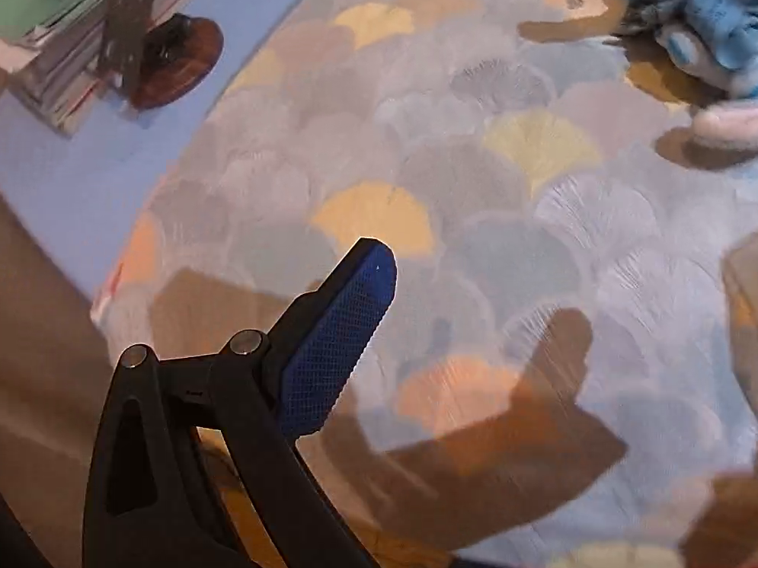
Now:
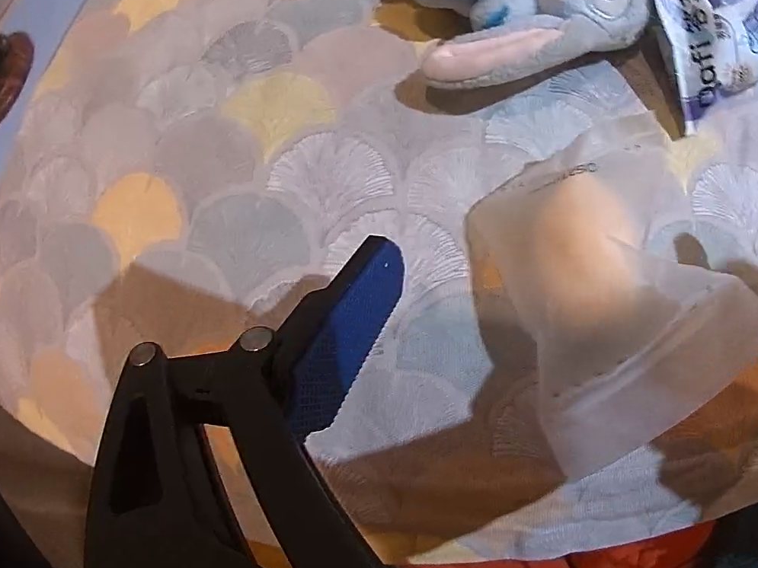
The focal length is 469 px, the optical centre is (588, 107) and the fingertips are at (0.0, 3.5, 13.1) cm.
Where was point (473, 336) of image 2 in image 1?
[727, 367]
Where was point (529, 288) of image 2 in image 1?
out of view
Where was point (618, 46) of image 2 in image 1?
out of view
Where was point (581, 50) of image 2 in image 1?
out of view
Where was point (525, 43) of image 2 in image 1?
out of view
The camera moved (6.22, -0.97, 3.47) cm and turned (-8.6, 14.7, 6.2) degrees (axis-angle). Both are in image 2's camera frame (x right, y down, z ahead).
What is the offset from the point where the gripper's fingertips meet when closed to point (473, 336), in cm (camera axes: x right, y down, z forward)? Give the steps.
Same point in image 1: (727, 367)
Lens distortion: too large to triangulate
Depth ≈ 15.1 cm
Right of the camera ≈ -4.1 cm
Down from the camera ≈ 8.3 cm
Offset = (right, down, depth) − fingertips = (-4.1, 8.3, 15.1) − (0.0, 3.5, 13.1) = (-4.1, 4.8, 2.0) cm
Between the fingers? no
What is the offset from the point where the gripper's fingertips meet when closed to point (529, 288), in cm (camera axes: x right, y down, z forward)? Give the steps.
Same point in image 1: out of view, so can't triangulate
Depth ≈ 15.1 cm
Right of the camera ≈ -2.0 cm
Down from the camera ≈ 6.2 cm
Offset = (right, down, depth) − fingertips = (-2.0, 6.2, 15.1) − (0.0, 3.5, 13.1) = (-2.0, 2.7, 2.0) cm
Between the fingers? no
